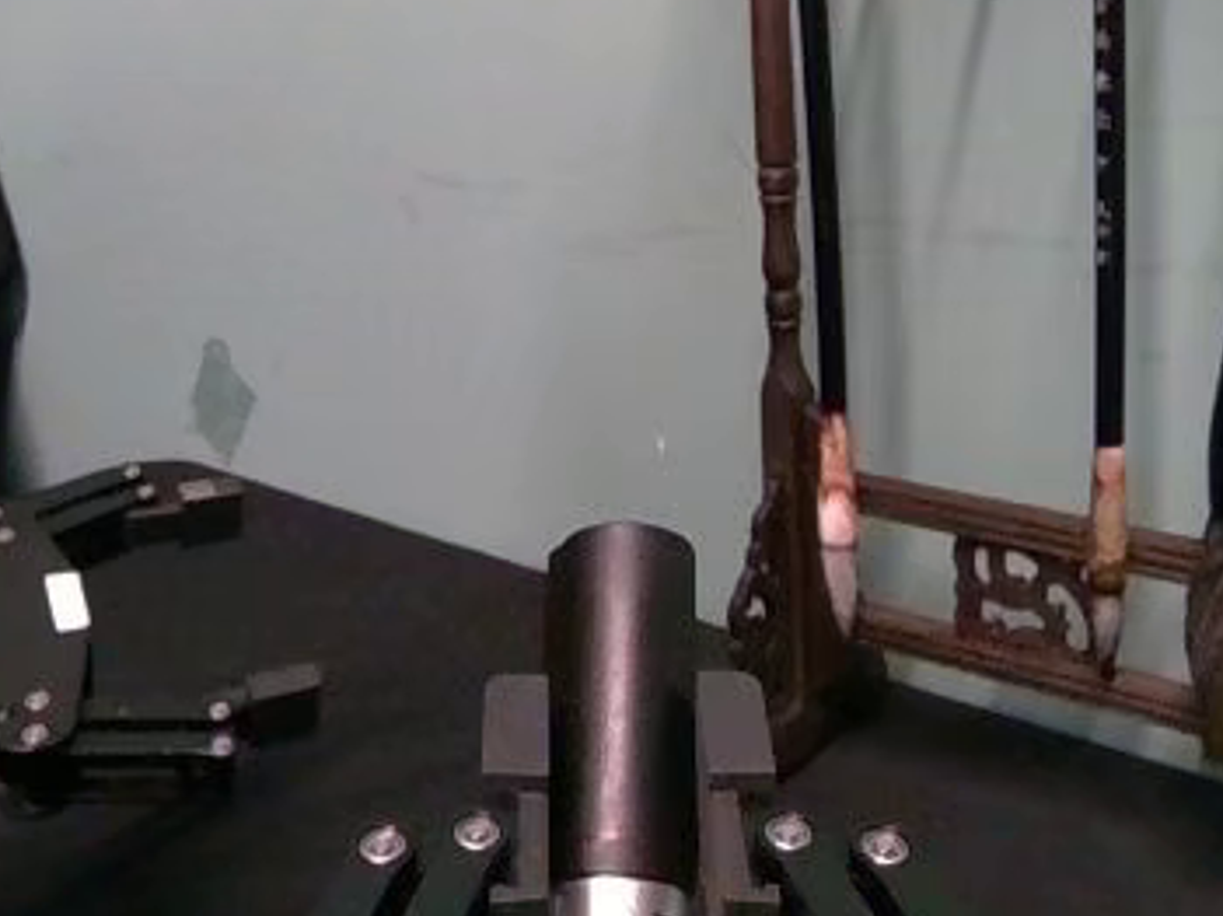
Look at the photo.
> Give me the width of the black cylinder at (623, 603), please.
0.016 m
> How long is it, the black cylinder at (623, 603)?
0.040 m
